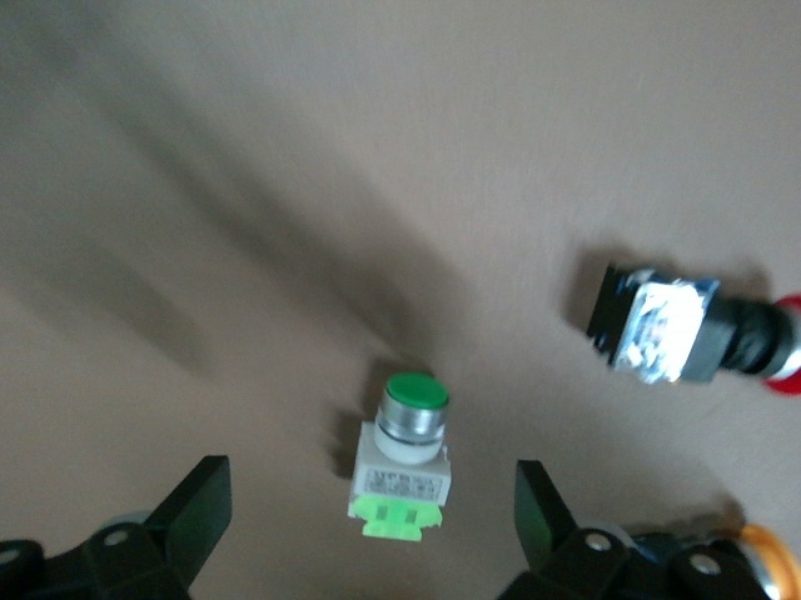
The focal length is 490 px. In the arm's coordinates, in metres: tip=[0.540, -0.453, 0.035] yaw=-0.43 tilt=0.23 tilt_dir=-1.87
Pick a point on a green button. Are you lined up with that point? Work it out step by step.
Green button: at (403, 470)
Spot straight below the gripper: (375, 448)
Offset right in the picture ≈ 0.010 m
Offset up in the picture ≈ -0.007 m
Picture right, in the arm's axes = (cos(yaw), sin(yaw)) = (cos(-0.43), sin(-0.43)) = (0.909, -0.417)
Picture up, in the arm's axes = (-sin(yaw), cos(yaw)) = (0.417, 0.909)
Move = offset right × picture right + offset up × picture up = 0.010 × (0.909, -0.417) + (-0.007) × (0.417, 0.909) = (0.006, -0.011) m
New position = tip + move = (0.540, -0.453) + (0.006, -0.011) = (0.546, -0.464) m
Length of the move = √(0.006² + (-0.011)²) = 0.013 m
Lined up (within 0.02 m)? 0.013 < 0.02, so yes
